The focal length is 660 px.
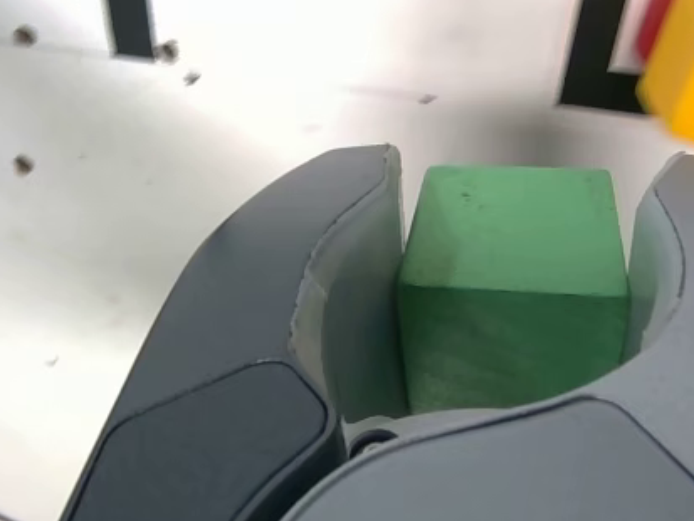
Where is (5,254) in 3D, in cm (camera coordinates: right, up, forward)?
(-18.2, 0.4, 36.5)

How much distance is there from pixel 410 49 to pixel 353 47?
2.3cm

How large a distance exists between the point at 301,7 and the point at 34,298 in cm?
23.3

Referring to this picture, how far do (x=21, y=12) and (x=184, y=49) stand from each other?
72mm

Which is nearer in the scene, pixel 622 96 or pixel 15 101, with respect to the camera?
pixel 622 96

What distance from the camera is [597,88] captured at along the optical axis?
252 millimetres

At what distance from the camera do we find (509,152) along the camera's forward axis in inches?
10.85

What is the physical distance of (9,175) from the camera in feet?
1.094

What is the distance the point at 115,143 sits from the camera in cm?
31.1

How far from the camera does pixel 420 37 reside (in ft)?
0.834

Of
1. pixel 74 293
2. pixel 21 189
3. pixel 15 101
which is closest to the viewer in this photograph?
pixel 15 101

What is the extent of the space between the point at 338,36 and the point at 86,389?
0.277 metres

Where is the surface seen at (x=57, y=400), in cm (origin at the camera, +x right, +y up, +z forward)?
(-17.9, -8.7, 42.9)

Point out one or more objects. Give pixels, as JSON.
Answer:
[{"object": "green cube", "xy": [509, 283]}]

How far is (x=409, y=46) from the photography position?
25.7 cm

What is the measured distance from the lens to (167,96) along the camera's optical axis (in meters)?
0.291

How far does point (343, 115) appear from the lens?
28.0 cm

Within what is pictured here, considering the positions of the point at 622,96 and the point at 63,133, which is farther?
the point at 63,133
